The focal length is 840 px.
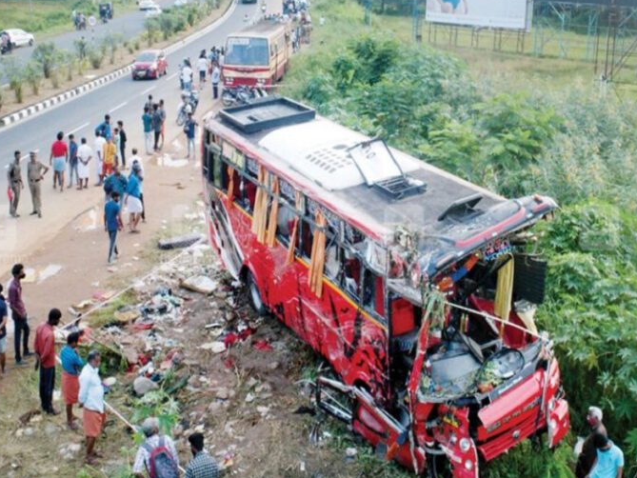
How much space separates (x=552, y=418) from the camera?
27.1ft

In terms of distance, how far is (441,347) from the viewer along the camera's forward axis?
844cm

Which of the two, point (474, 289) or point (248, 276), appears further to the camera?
point (248, 276)

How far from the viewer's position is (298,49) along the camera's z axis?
39792 millimetres

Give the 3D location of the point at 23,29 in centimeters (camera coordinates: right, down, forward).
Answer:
(-1843, -1311, 5279)

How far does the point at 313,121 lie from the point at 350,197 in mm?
3554

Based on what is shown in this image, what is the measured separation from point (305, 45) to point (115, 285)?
29.9 metres

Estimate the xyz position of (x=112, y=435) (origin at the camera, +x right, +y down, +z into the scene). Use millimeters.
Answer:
(-2313, 2212, 9484)

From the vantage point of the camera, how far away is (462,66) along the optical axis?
83.9 ft

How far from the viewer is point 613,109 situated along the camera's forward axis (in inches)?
739

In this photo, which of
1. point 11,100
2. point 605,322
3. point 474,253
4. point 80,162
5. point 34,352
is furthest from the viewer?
point 11,100

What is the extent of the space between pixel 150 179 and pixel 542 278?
42.5 feet

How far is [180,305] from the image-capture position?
12720mm

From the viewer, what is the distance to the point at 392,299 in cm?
812

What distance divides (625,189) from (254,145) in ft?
20.6

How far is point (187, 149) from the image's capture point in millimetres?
22778

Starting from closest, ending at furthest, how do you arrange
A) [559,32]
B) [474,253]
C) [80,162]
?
[474,253], [80,162], [559,32]

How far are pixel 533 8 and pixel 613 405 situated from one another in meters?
30.2

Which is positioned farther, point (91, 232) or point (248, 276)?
point (91, 232)

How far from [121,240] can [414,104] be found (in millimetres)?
9120

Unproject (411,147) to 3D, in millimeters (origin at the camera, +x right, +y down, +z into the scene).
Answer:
(2018, -1986, 18191)

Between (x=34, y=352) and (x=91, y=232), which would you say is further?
(x=91, y=232)

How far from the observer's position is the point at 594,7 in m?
33.0
